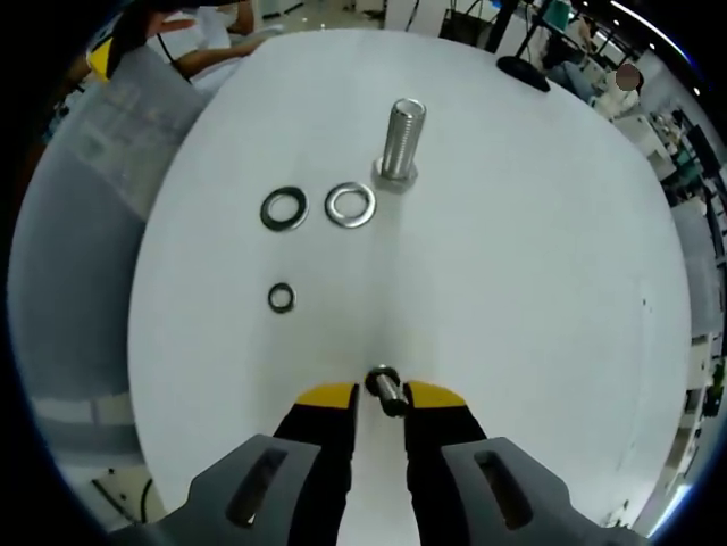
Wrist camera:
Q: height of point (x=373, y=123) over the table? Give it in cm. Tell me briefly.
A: It's 0.0 centimeters up.
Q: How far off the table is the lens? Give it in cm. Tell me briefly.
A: The camera is at 14.2 centimeters.
